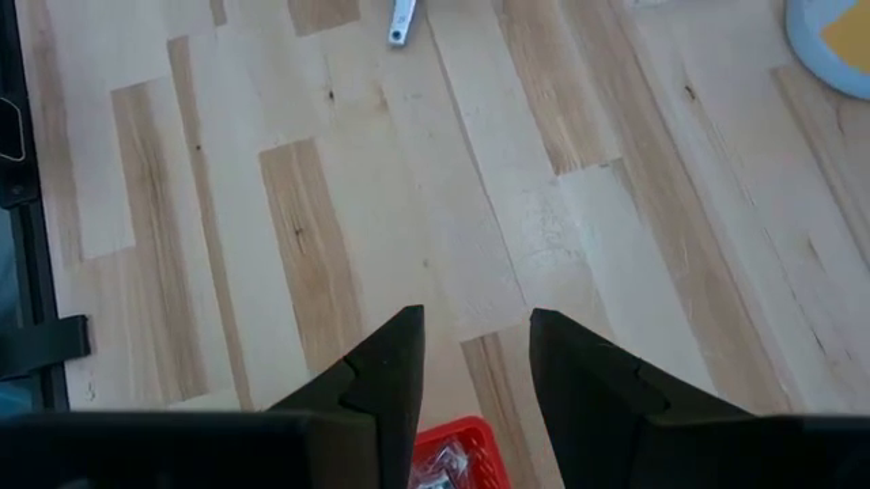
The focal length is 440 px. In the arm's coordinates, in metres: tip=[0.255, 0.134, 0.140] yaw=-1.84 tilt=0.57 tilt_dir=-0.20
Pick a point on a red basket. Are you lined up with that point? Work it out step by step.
Red basket: at (469, 428)
Where the gripper would land: (467, 333)
Offset right in the image ≈ 0.000 m
Offset up in the image ≈ -0.045 m
Image right, in the arm's axes = (cos(yaw), sin(yaw)) = (cos(-1.84), sin(-1.84)) = (-0.266, -0.964)
Image up, in the arm's axes = (-sin(yaw), cos(yaw)) = (0.964, -0.266)
Move = offset right · image right + offset up · image up = 0.000 · (-0.266, -0.964) + (-0.045) · (0.964, -0.266) = (-0.043, 0.012) m
Target = tip + move = (0.255, 0.134) + (-0.043, 0.012) = (0.212, 0.146) m
Distance to move = √((-0.043)² + 0.012²) = 0.045 m
Lined up (within 0.02 m)? 0.045 ≥ 0.02, so no
